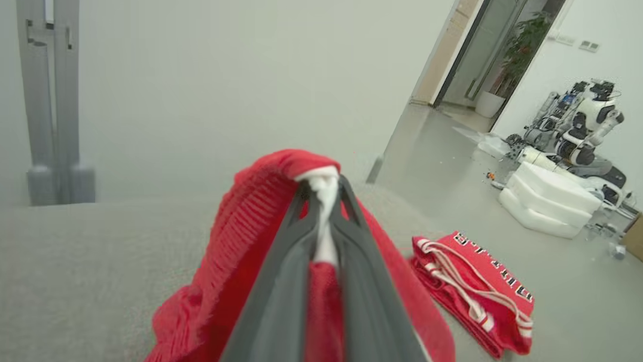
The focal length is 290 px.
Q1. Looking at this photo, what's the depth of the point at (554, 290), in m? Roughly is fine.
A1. The depth is 1.24 m.

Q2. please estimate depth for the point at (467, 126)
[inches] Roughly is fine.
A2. The camera is 148 in from the point at (467, 126).

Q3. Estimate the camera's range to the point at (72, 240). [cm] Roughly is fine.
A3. Around 28 cm.

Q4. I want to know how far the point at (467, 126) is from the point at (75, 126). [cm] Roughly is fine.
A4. approx 403 cm

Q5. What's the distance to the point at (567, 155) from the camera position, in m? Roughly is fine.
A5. 2.17 m or so.

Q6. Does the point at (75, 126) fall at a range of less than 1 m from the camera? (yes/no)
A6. yes

